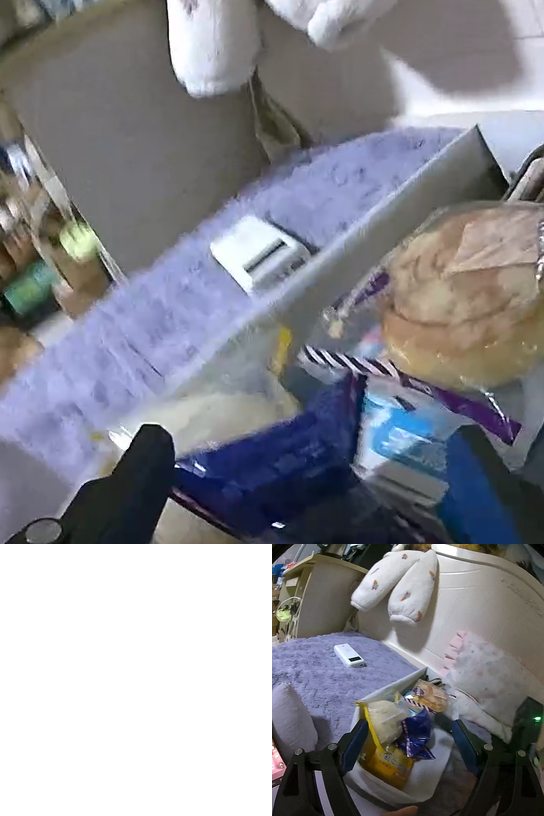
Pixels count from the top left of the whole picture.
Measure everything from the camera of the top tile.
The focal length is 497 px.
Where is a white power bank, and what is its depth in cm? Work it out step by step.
Pixel: (257, 249)
Edges: (231, 276), (287, 231)
Size in pixels = sqrt((287 - 231)^2 + (276 - 231)^2) = 72 px
Physical size ≈ 7.1 cm
Distance from the camera = focal length * physical size / size in pixels = 497 * 7.1 / 72 = 49.0 cm
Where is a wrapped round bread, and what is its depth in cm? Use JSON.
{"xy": [479, 301], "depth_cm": 17.0}
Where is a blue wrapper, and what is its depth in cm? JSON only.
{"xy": [286, 469], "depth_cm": 14.9}
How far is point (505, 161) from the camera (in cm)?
24.9
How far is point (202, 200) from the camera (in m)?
0.757
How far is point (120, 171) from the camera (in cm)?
68.4
